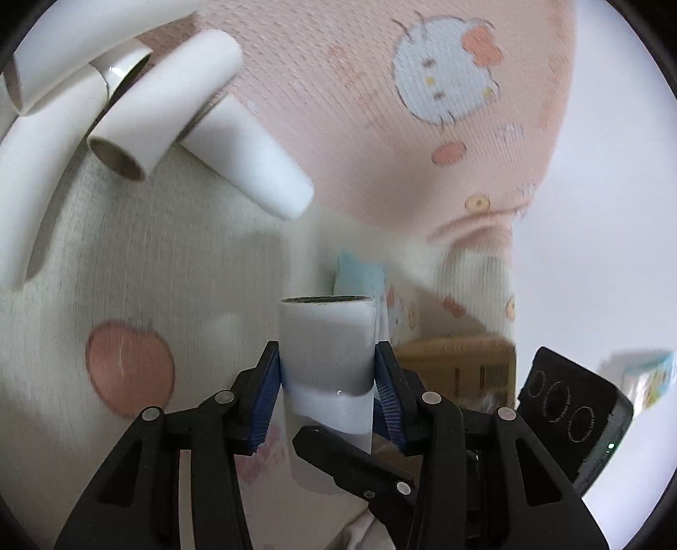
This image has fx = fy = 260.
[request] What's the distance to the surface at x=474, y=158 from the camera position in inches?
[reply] The camera is 14.6 inches from the surface at x=474, y=158.
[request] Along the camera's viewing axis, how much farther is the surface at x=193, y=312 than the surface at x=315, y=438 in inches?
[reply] Something like 2.3 inches.
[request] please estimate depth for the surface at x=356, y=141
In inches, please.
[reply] It's about 10.4 inches away.
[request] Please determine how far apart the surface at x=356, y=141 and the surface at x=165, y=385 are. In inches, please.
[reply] Best guess: 11.3 inches.
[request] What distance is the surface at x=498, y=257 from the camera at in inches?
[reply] Approximately 19.9 inches.
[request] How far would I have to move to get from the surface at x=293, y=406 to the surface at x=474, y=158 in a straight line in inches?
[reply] Somewhere around 18.3 inches.
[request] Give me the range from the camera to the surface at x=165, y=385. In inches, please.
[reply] Around 4.4 inches.
